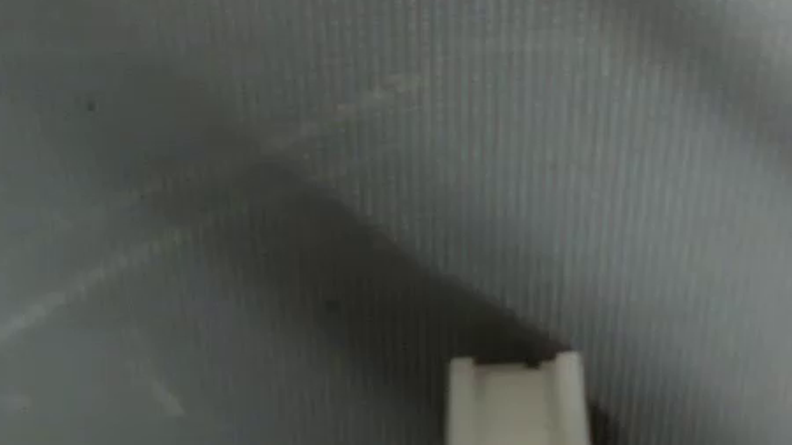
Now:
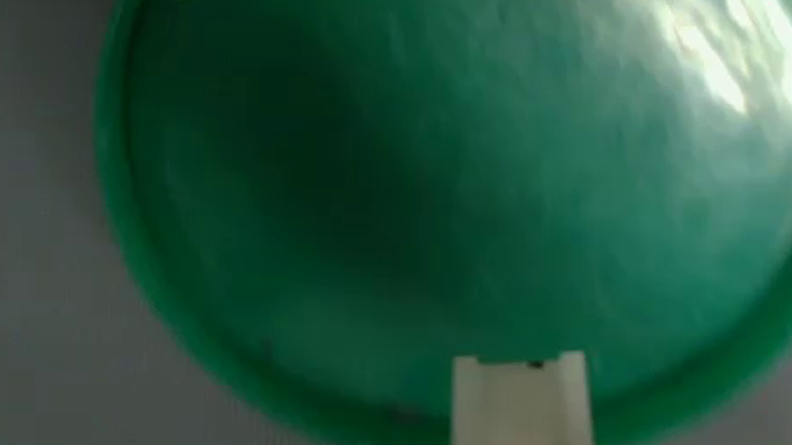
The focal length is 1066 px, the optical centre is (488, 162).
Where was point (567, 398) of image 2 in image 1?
moved
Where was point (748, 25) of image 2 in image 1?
out of view
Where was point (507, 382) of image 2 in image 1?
moved
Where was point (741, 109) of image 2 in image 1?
out of view
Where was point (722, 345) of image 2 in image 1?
out of view
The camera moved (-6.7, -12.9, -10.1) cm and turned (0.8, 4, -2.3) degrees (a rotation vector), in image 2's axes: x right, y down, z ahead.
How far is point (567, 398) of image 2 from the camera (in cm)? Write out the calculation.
Match in image 1: it moved, so can't triangulate
Estimated depth ~ 10.7 cm
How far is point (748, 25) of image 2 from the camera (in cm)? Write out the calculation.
Match in image 1: out of view, so can't triangulate
Estimated depth ~ 12.1 cm
